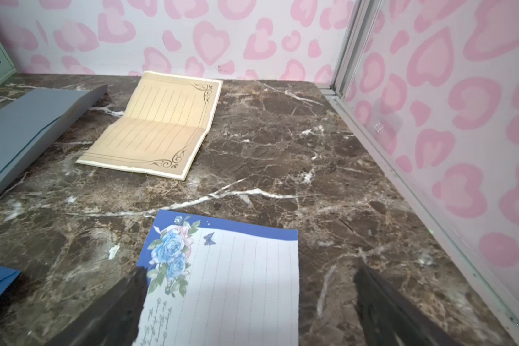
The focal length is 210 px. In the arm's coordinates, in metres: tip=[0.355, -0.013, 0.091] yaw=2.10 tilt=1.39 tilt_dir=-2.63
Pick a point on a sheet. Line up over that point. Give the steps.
Sheet: pixel (151, 142)
Going straight down, the gripper lands at: (243, 337)
Gap right in the image: about -0.126 m
Gap up in the image: about 0.183 m
Image right, in the arm's axes = (cos(yaw), sin(yaw)) = (cos(2.10), sin(2.10)) = (-0.505, 0.863)
Image up, in the arm's axes = (-sin(yaw), cos(yaw)) = (-0.863, -0.505)
Move = gap right * image right + gap up * image up = -0.126 * (-0.505, 0.863) + 0.183 * (-0.863, -0.505) = (-0.094, -0.201) m
Target = tip + move = (0.355, -0.013) + (-0.094, -0.201) = (0.261, -0.214) m
Length of the move = sqrt((-0.094)^2 + (-0.201)^2) = 0.222 m
Lined up already (within 0.02 m)? 0.222 >= 0.02, so no
